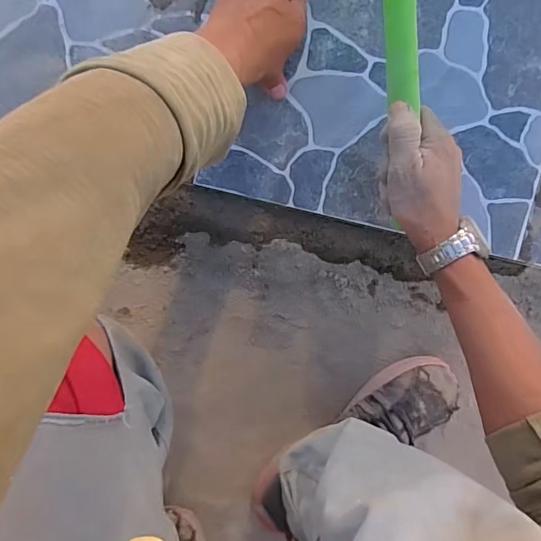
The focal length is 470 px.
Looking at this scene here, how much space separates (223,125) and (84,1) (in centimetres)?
31.2

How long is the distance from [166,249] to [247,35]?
0.917 feet

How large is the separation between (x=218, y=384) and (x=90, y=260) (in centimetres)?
43.6

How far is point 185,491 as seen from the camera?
62.5cm

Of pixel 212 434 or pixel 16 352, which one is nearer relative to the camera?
pixel 16 352

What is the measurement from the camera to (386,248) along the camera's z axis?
0.557 meters

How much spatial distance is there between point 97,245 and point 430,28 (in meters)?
0.478

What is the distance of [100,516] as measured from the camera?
15.30 inches

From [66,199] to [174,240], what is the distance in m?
0.381

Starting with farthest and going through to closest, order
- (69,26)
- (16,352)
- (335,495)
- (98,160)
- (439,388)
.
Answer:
(439,388), (69,26), (335,495), (98,160), (16,352)

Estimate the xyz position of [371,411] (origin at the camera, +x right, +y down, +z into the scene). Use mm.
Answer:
(122, 166, 557)

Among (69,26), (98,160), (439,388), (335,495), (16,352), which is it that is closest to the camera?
(16,352)

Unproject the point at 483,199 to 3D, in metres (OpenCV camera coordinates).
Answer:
(0.258, -0.086, 0.536)

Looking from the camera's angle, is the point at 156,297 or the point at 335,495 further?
the point at 156,297

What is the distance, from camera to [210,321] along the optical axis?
0.591 meters

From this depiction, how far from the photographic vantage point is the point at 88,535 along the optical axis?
0.383 meters

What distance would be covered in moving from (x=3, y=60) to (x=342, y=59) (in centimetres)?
36.1

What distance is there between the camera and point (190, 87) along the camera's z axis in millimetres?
280

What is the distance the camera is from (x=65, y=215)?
0.184 meters

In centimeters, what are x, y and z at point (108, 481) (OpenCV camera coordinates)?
(-12.4, 16.5, 39.6)

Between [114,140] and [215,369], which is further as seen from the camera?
[215,369]

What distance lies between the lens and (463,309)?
374 millimetres

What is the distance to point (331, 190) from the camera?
0.535m
